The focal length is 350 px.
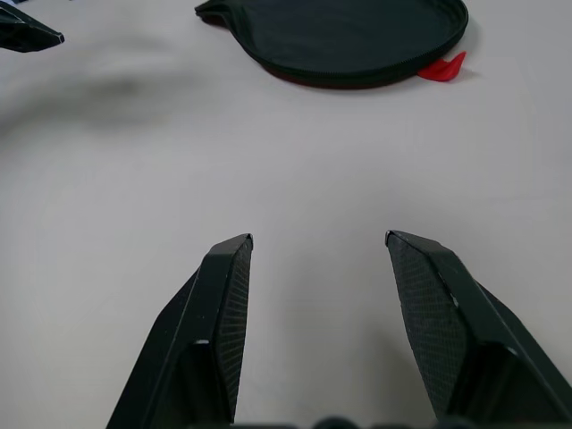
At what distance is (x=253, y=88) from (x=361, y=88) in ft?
0.270

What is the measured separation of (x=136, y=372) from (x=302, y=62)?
264 millimetres

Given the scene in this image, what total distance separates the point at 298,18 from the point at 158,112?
0.158m

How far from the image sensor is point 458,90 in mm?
237

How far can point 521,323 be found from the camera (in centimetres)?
6.4

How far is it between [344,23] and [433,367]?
30.4cm

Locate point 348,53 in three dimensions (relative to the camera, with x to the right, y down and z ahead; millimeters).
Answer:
(52, -127, 274)

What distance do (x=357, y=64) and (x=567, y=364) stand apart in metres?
0.221

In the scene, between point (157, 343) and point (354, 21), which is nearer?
point (157, 343)

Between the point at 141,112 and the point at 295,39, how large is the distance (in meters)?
0.141

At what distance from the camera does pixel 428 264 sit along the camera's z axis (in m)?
0.074

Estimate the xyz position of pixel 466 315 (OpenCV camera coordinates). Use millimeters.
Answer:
(33, 18, 62)

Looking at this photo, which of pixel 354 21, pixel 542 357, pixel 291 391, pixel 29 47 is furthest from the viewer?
pixel 354 21

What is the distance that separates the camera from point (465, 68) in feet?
0.822

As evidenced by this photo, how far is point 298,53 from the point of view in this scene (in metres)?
0.283

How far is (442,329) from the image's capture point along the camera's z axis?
0.068 meters

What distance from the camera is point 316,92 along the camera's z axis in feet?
0.846

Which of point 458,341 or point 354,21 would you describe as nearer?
point 458,341

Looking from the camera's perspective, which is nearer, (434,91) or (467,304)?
(467,304)

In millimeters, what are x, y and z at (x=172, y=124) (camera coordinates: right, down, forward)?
(-80, -66, 257)

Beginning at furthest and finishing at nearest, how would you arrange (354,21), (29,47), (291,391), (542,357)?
(354,21), (29,47), (291,391), (542,357)

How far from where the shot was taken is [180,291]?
7.2 cm

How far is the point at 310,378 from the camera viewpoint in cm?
10.5
